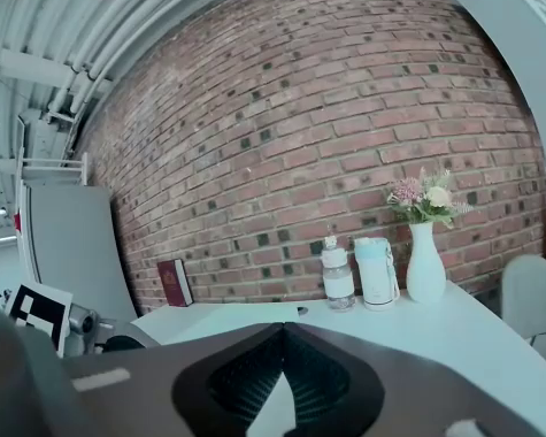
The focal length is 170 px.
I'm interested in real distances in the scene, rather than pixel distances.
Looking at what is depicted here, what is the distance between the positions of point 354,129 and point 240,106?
41.6 centimetres

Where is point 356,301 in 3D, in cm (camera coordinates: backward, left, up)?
(-42.3, -23.6, -23.3)

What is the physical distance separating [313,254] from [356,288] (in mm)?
171

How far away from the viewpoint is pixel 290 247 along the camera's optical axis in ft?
1.839

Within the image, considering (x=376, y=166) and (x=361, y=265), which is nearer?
(x=361, y=265)

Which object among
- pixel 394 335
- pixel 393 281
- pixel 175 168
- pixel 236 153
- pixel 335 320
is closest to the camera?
pixel 394 335

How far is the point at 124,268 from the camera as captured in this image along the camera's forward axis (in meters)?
0.974

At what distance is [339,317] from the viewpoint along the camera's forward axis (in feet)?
1.244

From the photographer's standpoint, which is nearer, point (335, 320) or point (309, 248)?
point (335, 320)

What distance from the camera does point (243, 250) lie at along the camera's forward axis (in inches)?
24.54

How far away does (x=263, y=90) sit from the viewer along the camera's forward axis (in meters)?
0.572

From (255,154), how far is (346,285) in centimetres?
50.1

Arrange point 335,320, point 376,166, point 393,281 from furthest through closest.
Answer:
point 376,166 → point 335,320 → point 393,281

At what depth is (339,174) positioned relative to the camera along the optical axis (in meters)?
0.498

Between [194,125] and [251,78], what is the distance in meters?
0.300

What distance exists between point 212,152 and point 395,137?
2.098 feet

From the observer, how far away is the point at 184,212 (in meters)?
0.720

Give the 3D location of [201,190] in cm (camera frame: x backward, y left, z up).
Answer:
(-68.0, 28.6, 11.6)

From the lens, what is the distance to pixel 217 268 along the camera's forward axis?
2.199 feet

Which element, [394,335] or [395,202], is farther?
[395,202]

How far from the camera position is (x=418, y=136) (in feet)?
1.324

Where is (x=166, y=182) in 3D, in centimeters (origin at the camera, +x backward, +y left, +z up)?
(-75.8, 50.3, 17.8)

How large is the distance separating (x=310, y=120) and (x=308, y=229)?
1.156 feet
